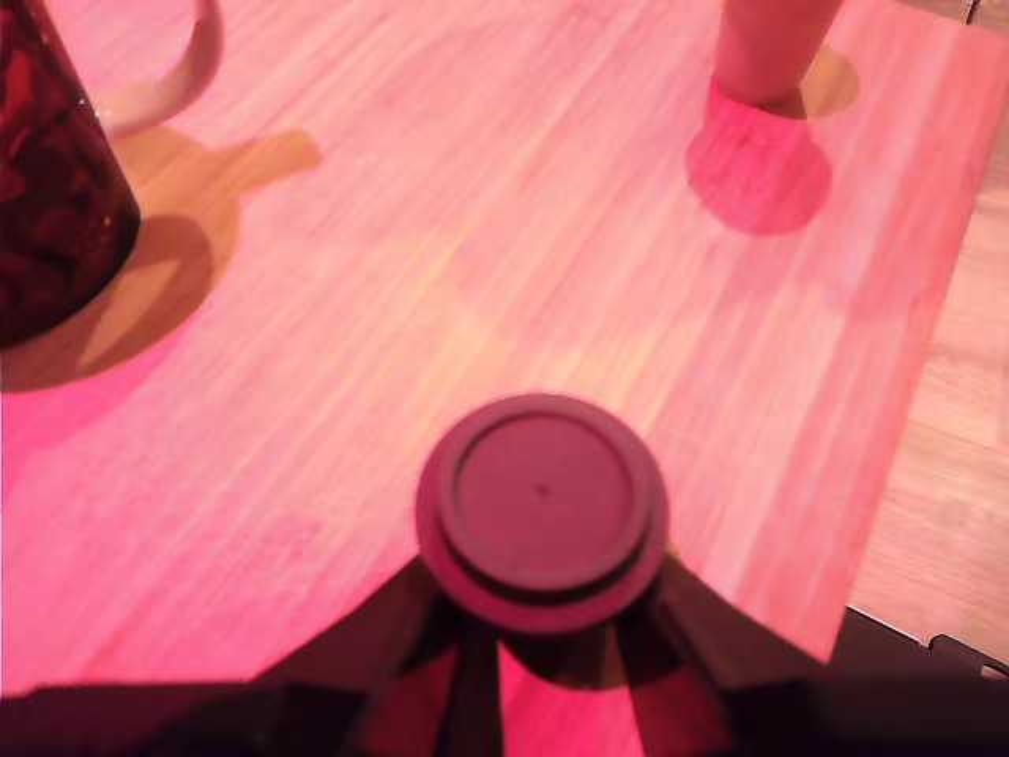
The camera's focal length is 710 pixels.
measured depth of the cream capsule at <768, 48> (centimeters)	18.2
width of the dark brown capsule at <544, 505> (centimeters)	3.5
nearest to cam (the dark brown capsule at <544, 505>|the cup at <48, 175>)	dark brown capsule
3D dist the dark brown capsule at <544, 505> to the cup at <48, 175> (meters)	0.117
